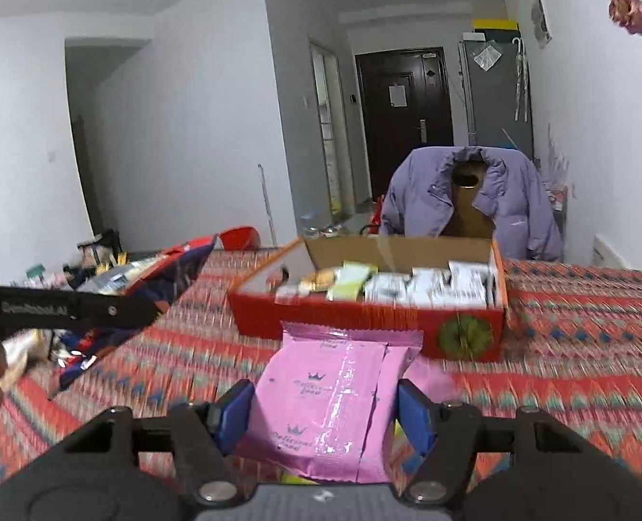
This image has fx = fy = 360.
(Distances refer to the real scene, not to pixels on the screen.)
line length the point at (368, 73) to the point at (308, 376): 4.91 metres
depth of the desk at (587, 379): 0.27 metres
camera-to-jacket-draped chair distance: 1.14 metres
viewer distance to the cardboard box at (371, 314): 0.36 metres
